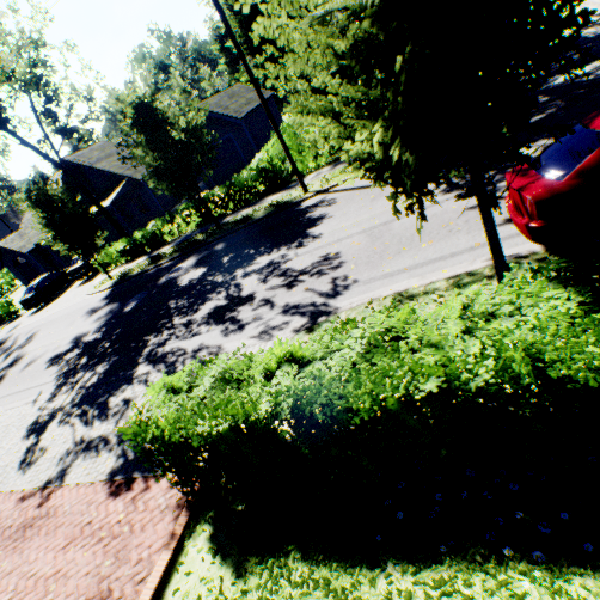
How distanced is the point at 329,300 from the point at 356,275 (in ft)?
3.22

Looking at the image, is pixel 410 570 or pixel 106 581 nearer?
pixel 410 570

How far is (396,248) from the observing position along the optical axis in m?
9.42

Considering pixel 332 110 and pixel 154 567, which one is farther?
pixel 154 567

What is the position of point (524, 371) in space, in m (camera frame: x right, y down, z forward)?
(1.84, 0.60, 3.30)

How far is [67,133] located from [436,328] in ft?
82.1

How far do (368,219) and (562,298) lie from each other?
8.34 metres

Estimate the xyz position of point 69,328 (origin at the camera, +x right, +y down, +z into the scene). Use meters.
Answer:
(-11.39, 1.40, 17.96)

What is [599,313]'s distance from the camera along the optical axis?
10.8 feet

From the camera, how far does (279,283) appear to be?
10.8 meters

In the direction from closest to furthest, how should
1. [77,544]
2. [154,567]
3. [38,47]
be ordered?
[154,567] → [77,544] → [38,47]

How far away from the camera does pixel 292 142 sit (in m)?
18.4

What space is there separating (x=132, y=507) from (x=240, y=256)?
31.9 feet

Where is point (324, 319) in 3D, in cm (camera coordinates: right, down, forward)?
(49, 43, 809)

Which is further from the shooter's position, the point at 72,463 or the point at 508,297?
the point at 72,463

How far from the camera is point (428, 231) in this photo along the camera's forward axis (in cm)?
935

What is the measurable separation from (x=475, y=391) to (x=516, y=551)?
145 centimetres

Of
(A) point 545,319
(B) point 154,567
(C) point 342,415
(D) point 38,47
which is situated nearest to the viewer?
(A) point 545,319

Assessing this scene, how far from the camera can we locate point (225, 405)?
14.5ft

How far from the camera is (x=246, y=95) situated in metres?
33.3

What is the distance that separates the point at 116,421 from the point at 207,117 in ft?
82.7

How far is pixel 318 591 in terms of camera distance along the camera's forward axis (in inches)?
150

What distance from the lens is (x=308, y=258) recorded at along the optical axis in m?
11.2
